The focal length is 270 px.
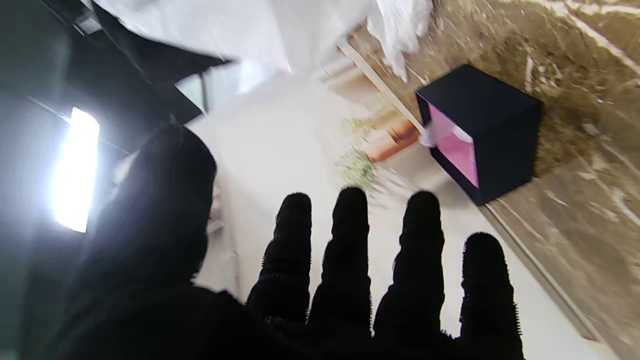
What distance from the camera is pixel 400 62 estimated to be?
0.547 m

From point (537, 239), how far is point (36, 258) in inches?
107.84

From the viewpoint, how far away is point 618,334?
1.113 feet

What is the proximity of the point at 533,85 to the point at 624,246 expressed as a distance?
17.8 cm

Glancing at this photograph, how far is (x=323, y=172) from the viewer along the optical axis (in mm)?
848

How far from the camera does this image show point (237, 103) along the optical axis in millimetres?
1250

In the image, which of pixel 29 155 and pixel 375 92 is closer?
pixel 375 92

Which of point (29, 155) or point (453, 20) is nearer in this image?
point (453, 20)

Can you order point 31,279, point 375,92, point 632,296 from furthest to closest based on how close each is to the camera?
point 31,279, point 375,92, point 632,296

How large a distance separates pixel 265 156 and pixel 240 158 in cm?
11.5

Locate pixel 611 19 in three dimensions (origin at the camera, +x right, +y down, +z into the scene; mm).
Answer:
(185, -106, 170)

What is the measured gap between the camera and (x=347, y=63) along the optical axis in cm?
109.7

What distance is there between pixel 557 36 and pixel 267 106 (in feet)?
3.439

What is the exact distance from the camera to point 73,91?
8.258 ft

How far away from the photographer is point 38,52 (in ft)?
7.804

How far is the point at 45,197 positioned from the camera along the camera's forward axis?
202.4 centimetres

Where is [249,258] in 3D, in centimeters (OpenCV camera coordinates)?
(-21.7, 21.6, 79.9)

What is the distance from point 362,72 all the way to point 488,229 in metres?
0.689

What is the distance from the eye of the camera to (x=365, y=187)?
0.762 meters

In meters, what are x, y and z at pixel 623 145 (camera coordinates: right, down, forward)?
(0.232, -0.030, 0.206)

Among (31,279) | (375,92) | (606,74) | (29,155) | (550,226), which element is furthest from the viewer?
(29,155)

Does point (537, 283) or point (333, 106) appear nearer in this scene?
point (537, 283)

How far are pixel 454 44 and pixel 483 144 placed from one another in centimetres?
15.5
